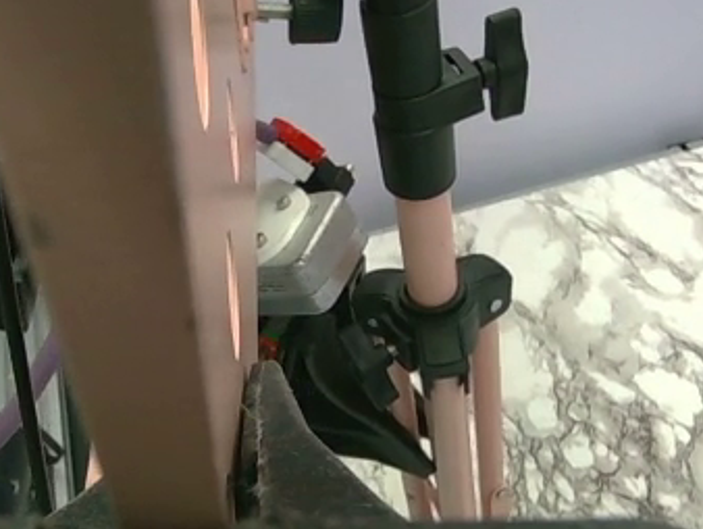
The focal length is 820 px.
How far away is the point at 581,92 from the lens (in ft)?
2.784

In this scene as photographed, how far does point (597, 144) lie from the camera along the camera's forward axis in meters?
0.904

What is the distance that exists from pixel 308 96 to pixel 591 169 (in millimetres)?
357

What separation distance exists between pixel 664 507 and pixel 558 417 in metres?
0.100

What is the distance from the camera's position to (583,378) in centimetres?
68.5

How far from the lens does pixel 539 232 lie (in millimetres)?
813

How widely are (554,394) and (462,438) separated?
0.996 feet

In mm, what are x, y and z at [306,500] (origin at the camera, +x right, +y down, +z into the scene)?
(-5, 24, 83)

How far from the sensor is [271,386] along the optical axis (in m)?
0.128

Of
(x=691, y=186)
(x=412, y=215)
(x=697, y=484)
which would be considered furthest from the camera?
(x=691, y=186)

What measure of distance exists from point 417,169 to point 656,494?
382 mm

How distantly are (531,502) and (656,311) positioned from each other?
225 millimetres

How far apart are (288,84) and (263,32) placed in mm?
57

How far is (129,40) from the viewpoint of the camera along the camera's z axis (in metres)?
0.045

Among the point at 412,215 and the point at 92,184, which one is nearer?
the point at 92,184

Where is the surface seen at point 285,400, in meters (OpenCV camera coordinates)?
(-0.010, 0.020, 0.121)

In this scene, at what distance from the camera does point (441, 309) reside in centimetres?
36.7

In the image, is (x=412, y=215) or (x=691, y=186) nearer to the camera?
(x=412, y=215)

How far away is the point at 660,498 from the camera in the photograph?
1.980 feet

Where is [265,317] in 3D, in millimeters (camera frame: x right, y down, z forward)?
(-35, 21, 324)

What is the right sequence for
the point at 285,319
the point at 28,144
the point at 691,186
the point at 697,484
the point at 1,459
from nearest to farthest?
the point at 28,144 → the point at 285,319 → the point at 1,459 → the point at 697,484 → the point at 691,186

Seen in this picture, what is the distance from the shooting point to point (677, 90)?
0.892m

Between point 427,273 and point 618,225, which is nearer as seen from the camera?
point 427,273
